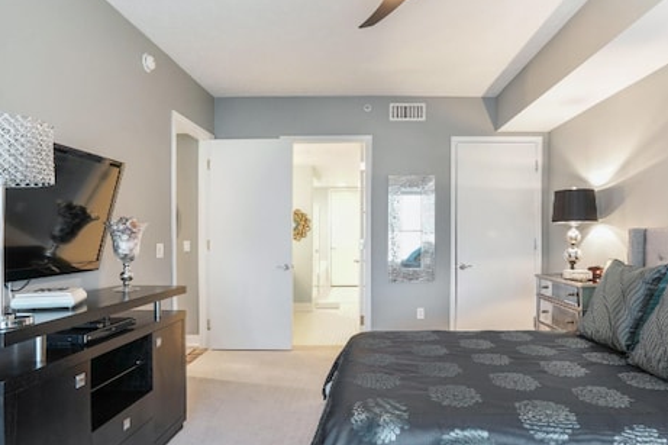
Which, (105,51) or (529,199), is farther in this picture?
(529,199)

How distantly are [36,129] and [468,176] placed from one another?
3.72m

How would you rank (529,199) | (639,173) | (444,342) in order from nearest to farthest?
(444,342), (639,173), (529,199)

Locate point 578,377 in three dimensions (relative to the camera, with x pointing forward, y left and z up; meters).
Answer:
(1.57, -1.00, -0.63)

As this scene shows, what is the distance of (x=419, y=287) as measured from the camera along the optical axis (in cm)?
441

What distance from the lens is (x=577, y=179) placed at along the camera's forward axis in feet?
11.9

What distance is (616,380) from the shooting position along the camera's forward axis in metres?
1.51

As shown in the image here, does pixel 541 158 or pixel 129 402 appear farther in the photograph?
pixel 541 158

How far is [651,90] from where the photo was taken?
2585mm

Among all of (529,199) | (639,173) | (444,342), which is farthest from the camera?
(529,199)

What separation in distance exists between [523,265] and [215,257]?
3.27 metres

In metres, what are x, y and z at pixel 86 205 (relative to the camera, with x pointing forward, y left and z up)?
(2.41, 1.32, 0.09)

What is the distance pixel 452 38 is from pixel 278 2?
127 centimetres

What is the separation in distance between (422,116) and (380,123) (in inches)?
18.0

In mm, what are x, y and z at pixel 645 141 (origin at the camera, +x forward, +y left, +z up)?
(2629, -2098, 545)

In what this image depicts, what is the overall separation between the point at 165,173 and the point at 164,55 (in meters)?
0.94

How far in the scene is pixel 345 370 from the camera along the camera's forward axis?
5.85 feet

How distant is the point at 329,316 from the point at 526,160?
3729 mm

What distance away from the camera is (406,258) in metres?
4.43

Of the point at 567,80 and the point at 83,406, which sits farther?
the point at 567,80

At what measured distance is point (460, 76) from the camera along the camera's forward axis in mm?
3823

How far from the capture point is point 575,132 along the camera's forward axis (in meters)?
3.68

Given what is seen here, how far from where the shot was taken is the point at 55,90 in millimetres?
2413
